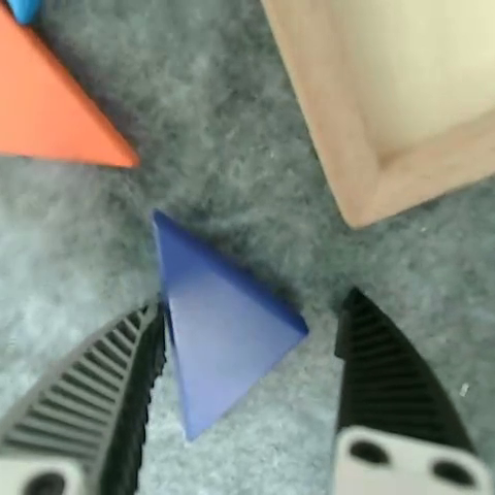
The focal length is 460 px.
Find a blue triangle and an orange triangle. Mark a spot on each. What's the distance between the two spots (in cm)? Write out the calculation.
Blue triangle: pixel (224, 335), depth ≈ 11.8 cm
Orange triangle: pixel (8, 89), depth ≈ 9.5 cm
Gap across the image ≈ 7.0 cm
Depth gap = 11.8 − 9.5 = 2.3 cm
Straight-line distance = √(gap across the image² + depth gap²) = √(7.0² + 2.3²) = 7.4 cm
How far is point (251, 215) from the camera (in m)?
0.11
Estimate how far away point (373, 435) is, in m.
0.08
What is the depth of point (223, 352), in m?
0.12
